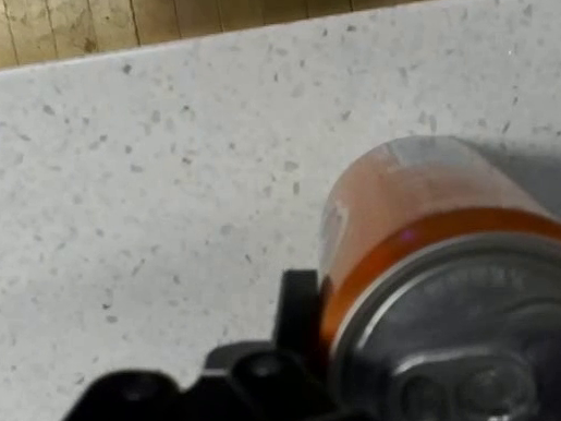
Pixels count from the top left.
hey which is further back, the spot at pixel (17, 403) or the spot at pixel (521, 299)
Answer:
the spot at pixel (17, 403)
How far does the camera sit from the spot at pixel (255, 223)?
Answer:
approx. 23.3cm
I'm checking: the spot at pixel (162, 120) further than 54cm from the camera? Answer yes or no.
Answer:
no
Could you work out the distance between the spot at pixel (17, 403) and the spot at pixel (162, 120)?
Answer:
approx. 10.2cm
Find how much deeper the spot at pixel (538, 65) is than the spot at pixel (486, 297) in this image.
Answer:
approx. 8.9cm
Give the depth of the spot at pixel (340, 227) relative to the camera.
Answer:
approx. 16.7cm
